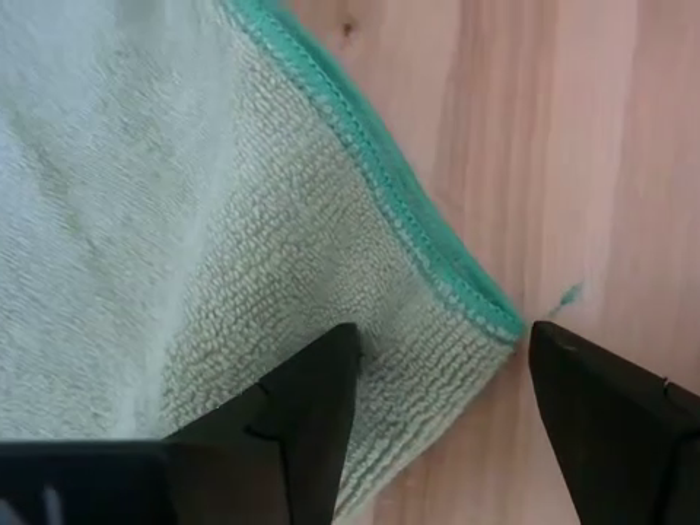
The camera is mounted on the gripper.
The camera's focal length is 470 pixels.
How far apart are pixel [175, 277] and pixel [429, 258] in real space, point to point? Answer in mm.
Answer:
64 mm
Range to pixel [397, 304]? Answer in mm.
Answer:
111 mm
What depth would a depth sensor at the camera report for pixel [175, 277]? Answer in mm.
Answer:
123 mm
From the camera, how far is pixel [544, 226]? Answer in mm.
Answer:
111 mm
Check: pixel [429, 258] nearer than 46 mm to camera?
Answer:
no
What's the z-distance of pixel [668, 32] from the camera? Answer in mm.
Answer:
113 mm
